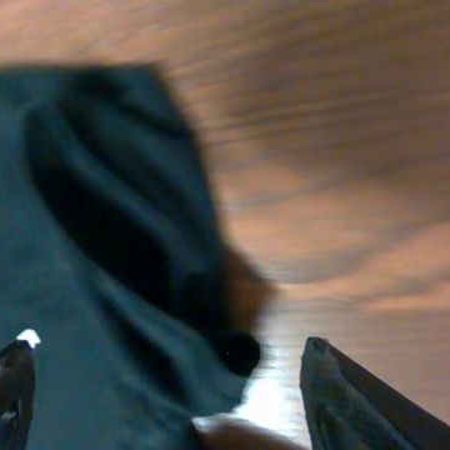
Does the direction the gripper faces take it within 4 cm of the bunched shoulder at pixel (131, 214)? yes
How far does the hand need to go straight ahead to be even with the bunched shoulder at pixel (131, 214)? 0.102 m
